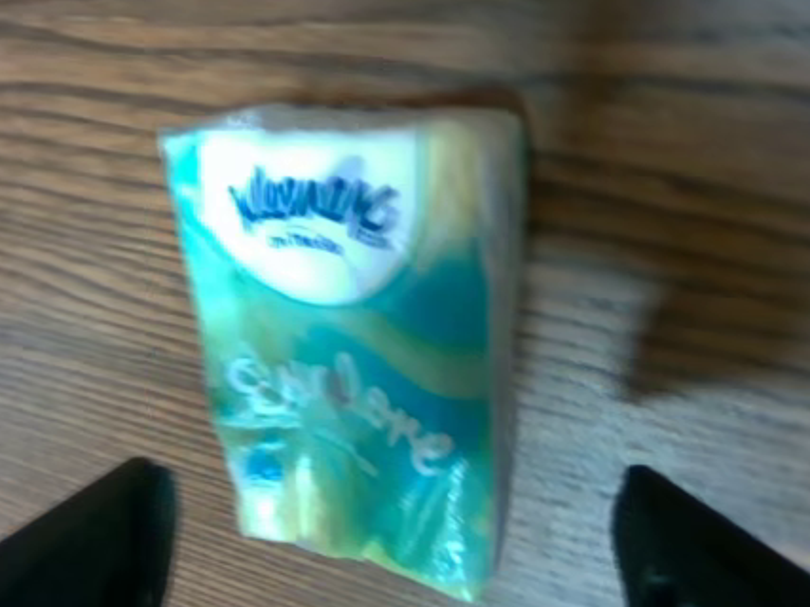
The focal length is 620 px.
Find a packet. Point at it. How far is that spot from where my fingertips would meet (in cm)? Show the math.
Where the fingertips would meet: at (382, 494), depth ≈ 9.5 cm
Packet: at (351, 207), depth ≈ 8.0 cm
Ahead = object depth − fingertip depth = 8.0 − 9.5 = -1.5 cm
Right of the fingertips ≈ -0.4 cm
Down from the fingertips ≈ -4.3 cm
Distance = √(ahead² + right² + down²) = √((-1.5)² + (-0.4)² + (-4.3)²) = 4.6 cm
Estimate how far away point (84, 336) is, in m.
0.151
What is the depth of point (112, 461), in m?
0.166
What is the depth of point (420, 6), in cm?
9.6
